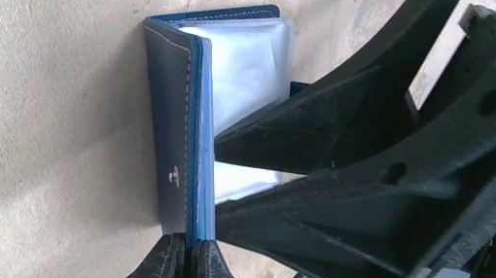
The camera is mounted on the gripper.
**sideways offset the card holder at x=207, y=46 vs gripper**
6 millimetres to the right

**Estimate how much forward motion is left before the fingertips draw even with the card holder at x=207, y=46.
A) 36 millimetres
B) 23 millimetres**
A

